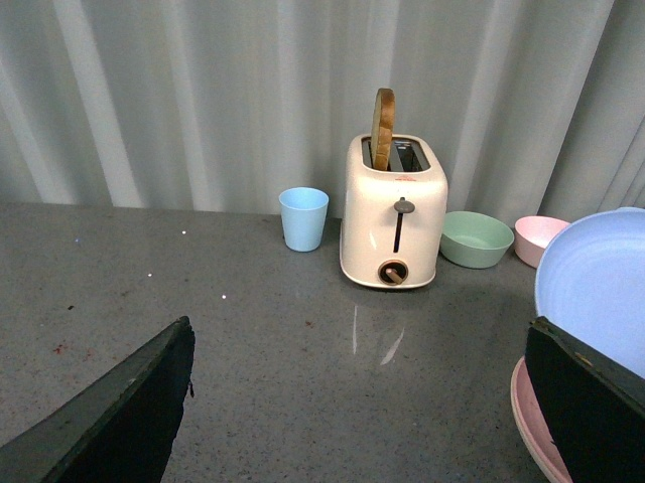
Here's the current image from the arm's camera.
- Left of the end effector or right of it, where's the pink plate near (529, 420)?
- right
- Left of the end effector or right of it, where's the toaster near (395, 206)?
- right
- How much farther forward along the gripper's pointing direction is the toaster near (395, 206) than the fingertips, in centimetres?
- 35.8 cm
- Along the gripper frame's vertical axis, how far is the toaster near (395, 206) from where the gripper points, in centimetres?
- 12.7 cm down
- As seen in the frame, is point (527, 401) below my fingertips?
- yes
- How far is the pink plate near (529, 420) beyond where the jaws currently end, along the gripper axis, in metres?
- 0.169 m
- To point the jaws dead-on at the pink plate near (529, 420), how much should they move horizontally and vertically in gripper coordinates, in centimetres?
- 19.0 cm to the right, 26.4 cm down
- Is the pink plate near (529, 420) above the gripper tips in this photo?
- no
